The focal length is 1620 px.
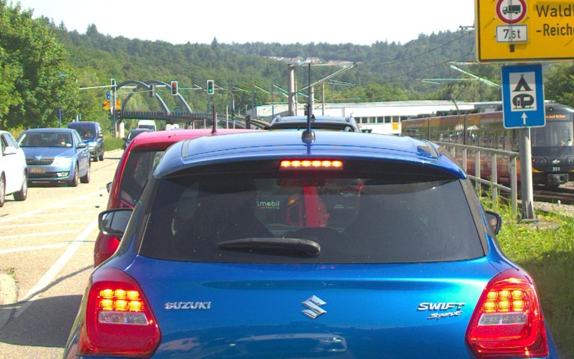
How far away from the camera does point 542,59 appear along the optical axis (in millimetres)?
19217

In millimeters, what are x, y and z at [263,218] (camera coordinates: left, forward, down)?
(91, 6386, 154)

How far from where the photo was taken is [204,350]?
528 centimetres

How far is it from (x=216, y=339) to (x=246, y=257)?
11.6 inches

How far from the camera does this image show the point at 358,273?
530 cm

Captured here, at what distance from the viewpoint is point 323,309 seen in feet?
17.3

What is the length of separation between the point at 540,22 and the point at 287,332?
14452mm

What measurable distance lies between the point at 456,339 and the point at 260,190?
830mm

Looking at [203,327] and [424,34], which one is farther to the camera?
[424,34]

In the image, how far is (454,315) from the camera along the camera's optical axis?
209 inches

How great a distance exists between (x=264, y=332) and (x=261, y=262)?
33cm

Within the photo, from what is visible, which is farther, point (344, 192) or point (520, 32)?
point (520, 32)

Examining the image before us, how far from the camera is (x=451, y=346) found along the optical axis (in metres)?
5.25

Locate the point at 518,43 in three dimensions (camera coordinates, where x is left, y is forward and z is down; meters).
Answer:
(-2.73, 19.23, -1.59)

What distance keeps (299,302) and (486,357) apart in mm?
740

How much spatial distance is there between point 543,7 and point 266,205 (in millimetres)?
13726

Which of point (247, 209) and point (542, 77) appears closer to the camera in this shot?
point (247, 209)

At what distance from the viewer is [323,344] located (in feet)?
17.3

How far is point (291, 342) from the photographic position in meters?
5.22

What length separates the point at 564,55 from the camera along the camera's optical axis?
1921 centimetres

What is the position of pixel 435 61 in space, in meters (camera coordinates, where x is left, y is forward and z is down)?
(-1.77, 19.33, -1.39)
